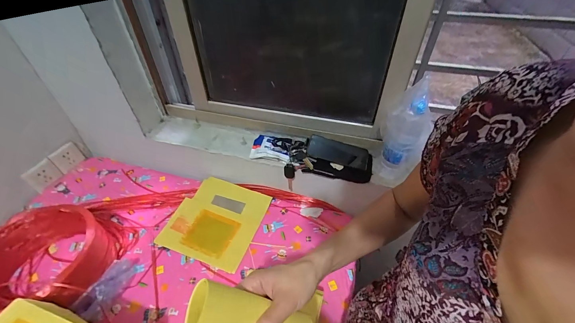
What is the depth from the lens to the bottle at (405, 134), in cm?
60.5
